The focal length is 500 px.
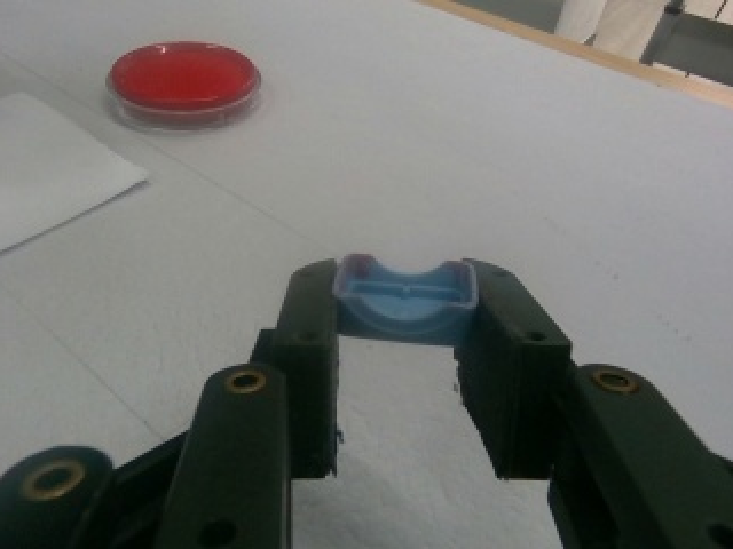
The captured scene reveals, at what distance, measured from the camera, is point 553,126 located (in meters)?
0.295

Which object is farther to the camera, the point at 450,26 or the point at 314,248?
the point at 450,26

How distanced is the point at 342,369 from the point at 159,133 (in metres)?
0.162

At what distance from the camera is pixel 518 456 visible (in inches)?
2.77

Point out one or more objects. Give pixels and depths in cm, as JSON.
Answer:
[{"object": "shallow light-blue cap", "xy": [404, 300], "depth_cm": 8.0}]

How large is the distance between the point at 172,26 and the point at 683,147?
33.9 cm

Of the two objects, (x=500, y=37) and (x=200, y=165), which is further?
(x=500, y=37)

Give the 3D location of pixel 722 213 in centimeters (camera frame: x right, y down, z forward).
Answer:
(17.8, -3.0, 25.1)

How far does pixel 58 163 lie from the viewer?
0.719 feet

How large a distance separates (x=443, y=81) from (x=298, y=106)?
3.99 inches

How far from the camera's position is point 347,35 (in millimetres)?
359

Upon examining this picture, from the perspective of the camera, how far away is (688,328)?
0.633 feet

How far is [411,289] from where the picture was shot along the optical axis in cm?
8.0

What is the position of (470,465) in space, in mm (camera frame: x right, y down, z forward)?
(30, 55, 144)

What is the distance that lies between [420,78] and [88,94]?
0.196 m

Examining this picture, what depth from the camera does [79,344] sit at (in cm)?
15.7

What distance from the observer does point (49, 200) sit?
0.202m

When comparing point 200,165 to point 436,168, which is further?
point 436,168
